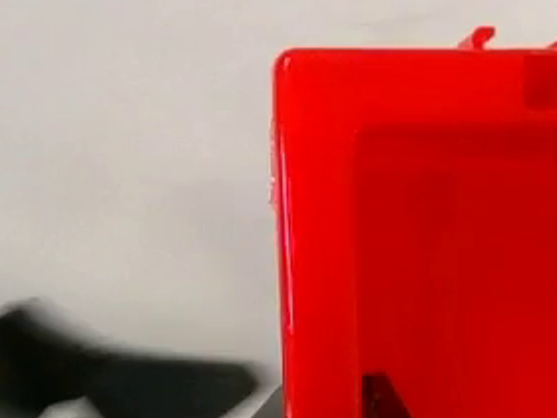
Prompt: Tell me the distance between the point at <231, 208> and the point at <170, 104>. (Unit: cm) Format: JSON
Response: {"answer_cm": 9.6}

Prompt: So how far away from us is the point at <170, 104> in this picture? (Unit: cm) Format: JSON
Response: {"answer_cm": 57.1}

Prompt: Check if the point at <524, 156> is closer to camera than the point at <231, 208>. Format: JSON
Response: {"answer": true}

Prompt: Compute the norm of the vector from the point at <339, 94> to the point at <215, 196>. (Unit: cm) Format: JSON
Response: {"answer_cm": 51.2}

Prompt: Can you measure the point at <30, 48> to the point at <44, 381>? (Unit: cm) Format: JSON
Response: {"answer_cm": 26.6}

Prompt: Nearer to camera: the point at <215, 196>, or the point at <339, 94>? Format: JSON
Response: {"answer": "point at <339, 94>"}

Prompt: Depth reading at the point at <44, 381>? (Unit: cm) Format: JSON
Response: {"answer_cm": 34.8}

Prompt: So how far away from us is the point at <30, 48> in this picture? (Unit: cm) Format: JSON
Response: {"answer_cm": 53.8}

